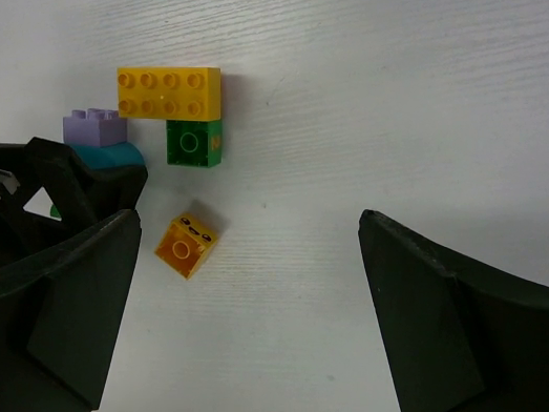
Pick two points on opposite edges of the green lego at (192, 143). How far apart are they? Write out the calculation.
Actual size ≈ 3.6 cm
Edges: (167, 143), (222, 143)
Size in the image = 222 - 167 = 55 px
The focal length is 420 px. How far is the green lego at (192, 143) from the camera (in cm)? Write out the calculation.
Distance = focal length · actual size / size in the image = 420 · 3.6 / 55 = 27.5 cm
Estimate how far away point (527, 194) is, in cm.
22.6
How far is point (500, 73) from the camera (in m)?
0.220
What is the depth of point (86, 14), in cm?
30.2
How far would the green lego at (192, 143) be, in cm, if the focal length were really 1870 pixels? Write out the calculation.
Distance = focal length · actual size / size in the image = 1870 · 3.6 / 55 = 122.4 cm
